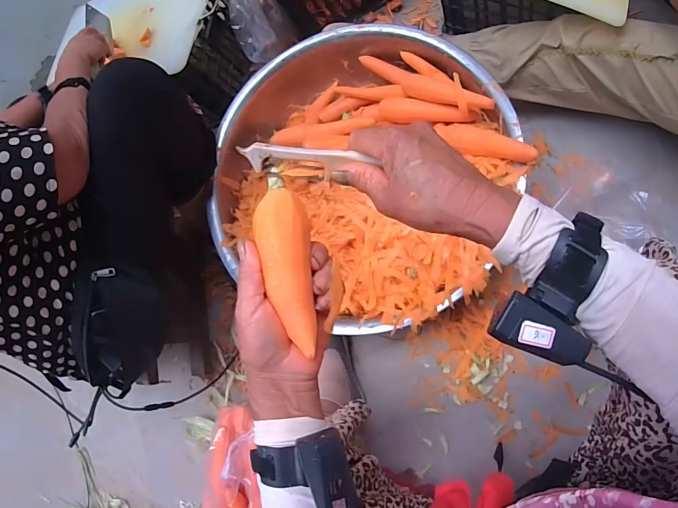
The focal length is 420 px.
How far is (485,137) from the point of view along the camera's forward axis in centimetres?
59.6

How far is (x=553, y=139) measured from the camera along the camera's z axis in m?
0.706

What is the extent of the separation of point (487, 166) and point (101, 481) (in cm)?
130.5

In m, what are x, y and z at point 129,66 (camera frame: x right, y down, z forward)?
(-0.311, -0.295, 0.525)

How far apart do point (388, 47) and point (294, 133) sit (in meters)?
0.246

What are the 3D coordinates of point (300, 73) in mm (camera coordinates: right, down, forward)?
(-77, -379, 805)

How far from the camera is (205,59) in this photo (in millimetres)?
797

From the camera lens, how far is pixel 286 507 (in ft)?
0.950

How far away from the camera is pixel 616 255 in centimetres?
22.2

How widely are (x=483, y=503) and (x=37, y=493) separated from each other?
5.143 feet

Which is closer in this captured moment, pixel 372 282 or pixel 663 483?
pixel 663 483

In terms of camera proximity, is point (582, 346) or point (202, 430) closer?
point (582, 346)

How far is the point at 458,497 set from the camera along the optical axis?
437 mm

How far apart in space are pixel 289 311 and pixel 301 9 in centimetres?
75.4

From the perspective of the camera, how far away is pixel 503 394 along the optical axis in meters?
0.673

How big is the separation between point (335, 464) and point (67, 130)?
52.7 centimetres

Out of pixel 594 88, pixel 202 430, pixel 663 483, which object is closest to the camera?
pixel 663 483

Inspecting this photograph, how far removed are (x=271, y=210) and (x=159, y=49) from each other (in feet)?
2.081

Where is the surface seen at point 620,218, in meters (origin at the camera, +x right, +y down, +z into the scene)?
(0.483, -0.075, 0.594)

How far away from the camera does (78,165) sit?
1.556 ft

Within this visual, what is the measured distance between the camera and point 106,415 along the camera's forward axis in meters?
0.941

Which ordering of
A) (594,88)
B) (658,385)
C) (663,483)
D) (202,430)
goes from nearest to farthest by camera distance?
(658,385) → (663,483) → (594,88) → (202,430)

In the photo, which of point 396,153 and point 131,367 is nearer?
point 396,153
